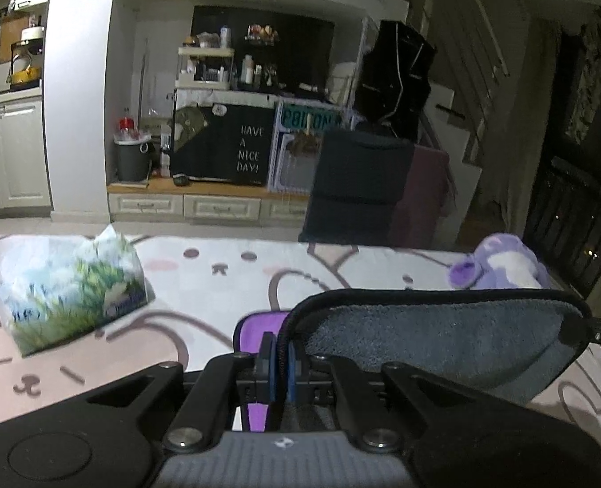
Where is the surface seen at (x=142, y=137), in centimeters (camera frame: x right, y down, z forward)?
(-97.2, -67.7, 183.2)

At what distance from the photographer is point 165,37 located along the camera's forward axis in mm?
1793

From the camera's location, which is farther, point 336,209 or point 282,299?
point 336,209

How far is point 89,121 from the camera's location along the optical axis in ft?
5.151

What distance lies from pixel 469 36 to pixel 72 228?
293.7cm

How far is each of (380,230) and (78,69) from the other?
1.857 meters

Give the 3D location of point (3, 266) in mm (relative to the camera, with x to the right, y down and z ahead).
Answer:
(-326, 19, 256)

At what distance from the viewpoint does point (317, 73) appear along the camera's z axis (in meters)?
2.127

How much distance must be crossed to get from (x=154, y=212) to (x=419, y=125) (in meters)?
1.813

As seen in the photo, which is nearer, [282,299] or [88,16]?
[282,299]

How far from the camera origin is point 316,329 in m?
0.160

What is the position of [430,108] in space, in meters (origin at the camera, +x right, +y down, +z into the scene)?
(0.857, -0.899, 1.937)

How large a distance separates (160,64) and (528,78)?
3.038 m

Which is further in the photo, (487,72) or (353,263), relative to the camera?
(487,72)

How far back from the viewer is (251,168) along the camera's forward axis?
2041 mm

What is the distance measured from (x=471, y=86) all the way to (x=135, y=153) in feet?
7.501

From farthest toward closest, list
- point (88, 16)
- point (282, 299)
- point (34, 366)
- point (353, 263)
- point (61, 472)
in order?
point (88, 16) > point (353, 263) > point (282, 299) > point (34, 366) > point (61, 472)

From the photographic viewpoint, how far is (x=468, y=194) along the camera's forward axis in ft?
7.746

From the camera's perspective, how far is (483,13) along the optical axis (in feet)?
5.287

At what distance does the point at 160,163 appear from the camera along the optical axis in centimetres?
201.4

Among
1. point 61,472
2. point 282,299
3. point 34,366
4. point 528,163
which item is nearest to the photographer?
point 61,472

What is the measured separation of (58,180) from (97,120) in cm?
50.1

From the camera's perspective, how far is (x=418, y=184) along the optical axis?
1956 millimetres
